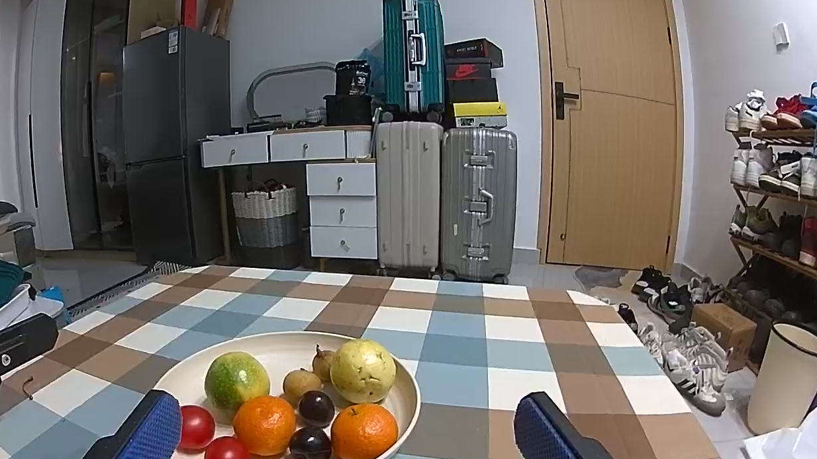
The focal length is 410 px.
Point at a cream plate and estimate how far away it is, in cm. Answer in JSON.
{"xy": [396, 374], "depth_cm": 31.3}
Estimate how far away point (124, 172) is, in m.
2.414
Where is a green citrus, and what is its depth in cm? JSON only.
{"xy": [237, 379], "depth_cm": 26.4}
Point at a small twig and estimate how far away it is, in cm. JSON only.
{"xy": [28, 387], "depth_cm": 30.0}
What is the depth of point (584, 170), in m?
2.007
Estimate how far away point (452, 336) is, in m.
0.422
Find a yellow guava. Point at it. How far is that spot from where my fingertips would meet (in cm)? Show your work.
Where the fingertips would meet: pixel (351, 395), depth ~ 12.9 cm
Yellow guava: pixel (363, 371), depth ~ 28.3 cm
Ahead = object depth - fingertip depth = 28.3 - 12.9 = 15.4 cm
Right of the fingertips ~ 0.9 cm
Down from the fingertips ~ 2.6 cm
Total distance = sqrt(ahead**2 + right**2 + down**2) = sqrt(15.4**2 + 0.9**2 + 2.6**2) = 15.6 cm
